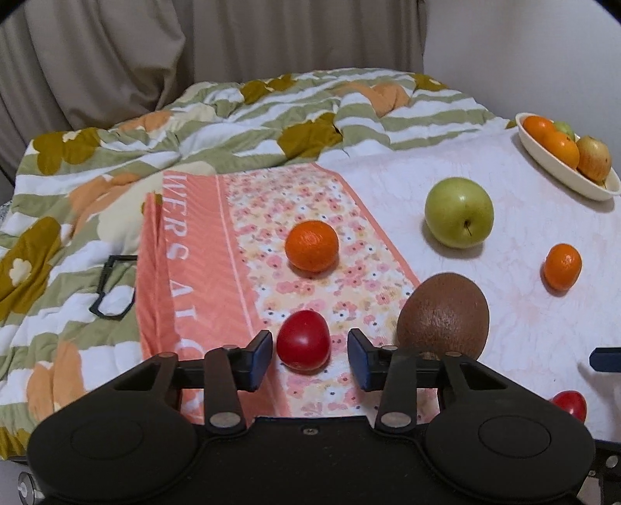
The physical width of the orange at pixel [311, 246] comes out to 0.036 m.
Measured across, the red tomato at pixel [303, 340] comes to 0.030 m.
Out of the green apple at pixel [459, 212] and the curtain at pixel [194, 39], closest to the camera is the green apple.
The distance of the brown kiwi at pixel [443, 316] from the curtain at pixel [194, 39] is about 1.290 m.
Between the red tomato at pixel [303, 340] and the orange at pixel [311, 246], the object deeper in the scene is the orange.
